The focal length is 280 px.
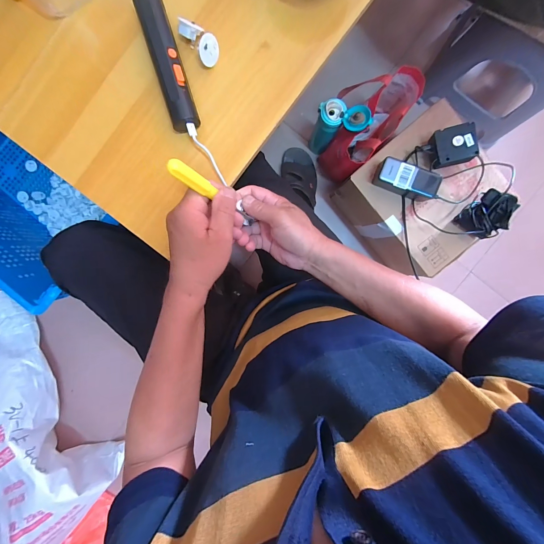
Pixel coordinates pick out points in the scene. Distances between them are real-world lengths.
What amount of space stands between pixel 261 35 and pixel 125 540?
571 millimetres

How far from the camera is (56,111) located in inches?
14.66

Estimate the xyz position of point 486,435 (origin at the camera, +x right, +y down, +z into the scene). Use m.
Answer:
(0.127, 0.097, 0.163)

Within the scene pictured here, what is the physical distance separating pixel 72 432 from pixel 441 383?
113.3 centimetres

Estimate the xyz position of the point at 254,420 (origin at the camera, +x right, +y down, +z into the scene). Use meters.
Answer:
(-0.018, 0.153, 0.284)

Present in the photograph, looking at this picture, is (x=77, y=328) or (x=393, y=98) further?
(x=77, y=328)

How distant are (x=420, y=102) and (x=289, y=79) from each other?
0.671m

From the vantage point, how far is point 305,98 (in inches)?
32.04

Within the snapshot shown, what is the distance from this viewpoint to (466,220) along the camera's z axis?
0.620 m

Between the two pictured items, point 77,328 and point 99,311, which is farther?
point 77,328

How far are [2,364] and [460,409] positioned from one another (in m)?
1.062

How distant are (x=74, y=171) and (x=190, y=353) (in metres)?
0.292

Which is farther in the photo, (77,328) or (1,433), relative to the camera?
(77,328)

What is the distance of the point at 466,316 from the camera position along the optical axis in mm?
331

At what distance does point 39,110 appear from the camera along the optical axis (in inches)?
14.60

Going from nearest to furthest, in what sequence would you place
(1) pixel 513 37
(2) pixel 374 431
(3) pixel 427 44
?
(2) pixel 374 431 < (1) pixel 513 37 < (3) pixel 427 44

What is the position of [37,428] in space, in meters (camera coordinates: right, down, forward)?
(-0.645, 0.431, 0.757)

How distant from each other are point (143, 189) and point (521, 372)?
1.457 feet

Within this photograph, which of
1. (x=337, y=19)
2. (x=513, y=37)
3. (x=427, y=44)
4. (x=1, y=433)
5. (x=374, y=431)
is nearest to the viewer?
(x=374, y=431)

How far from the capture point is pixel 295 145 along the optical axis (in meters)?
0.845

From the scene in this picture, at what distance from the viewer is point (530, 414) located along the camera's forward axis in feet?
0.548

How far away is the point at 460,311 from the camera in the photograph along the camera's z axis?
335mm

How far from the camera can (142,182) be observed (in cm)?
37.1
